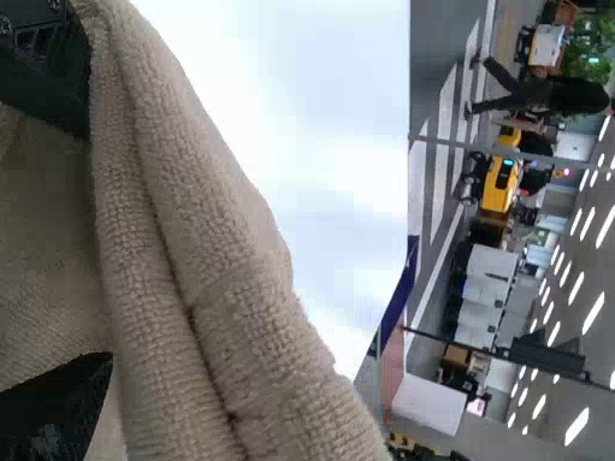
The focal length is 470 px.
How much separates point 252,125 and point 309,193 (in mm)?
114

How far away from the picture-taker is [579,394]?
6.623m

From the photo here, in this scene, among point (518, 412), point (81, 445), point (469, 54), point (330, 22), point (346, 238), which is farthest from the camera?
point (518, 412)

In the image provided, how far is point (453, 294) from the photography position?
28.598ft

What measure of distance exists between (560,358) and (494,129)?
425.4 centimetres

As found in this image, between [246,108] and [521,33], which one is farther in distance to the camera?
[521,33]

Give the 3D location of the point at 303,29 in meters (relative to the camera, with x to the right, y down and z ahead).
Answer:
(-0.003, -0.141, 0.335)

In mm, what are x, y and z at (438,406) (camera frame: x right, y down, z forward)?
(1746, 2344, 6249)

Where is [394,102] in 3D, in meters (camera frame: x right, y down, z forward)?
(0.099, -0.146, 0.547)

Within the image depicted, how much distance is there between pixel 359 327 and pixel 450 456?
2.825m

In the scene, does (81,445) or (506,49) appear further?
(506,49)

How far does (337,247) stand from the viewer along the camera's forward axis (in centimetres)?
50.3

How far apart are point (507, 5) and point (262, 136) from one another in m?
6.995

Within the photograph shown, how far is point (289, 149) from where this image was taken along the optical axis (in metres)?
0.359

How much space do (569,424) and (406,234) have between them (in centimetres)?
738.4

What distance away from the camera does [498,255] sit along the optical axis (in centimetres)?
825.6

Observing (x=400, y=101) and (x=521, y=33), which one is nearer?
(x=400, y=101)

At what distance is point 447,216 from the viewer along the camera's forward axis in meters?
6.640

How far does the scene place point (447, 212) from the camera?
6.585 metres

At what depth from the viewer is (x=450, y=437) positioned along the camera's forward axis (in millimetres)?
6040

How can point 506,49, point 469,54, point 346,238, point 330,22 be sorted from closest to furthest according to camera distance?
1. point 330,22
2. point 346,238
3. point 469,54
4. point 506,49

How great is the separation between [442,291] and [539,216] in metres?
2.705

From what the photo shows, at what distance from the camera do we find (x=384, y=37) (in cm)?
46.9
